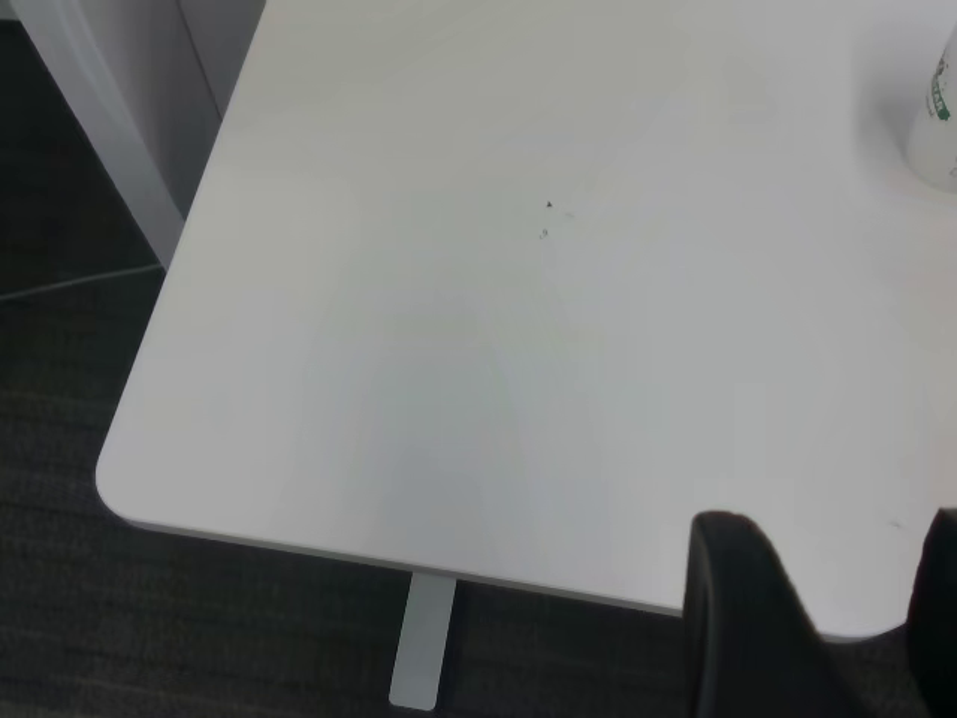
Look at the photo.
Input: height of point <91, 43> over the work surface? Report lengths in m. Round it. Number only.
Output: 0.10
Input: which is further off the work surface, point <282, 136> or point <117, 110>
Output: point <117, 110>
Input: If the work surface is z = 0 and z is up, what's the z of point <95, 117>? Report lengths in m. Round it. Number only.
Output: 0.05
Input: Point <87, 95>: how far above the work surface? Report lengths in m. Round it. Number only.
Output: 0.07
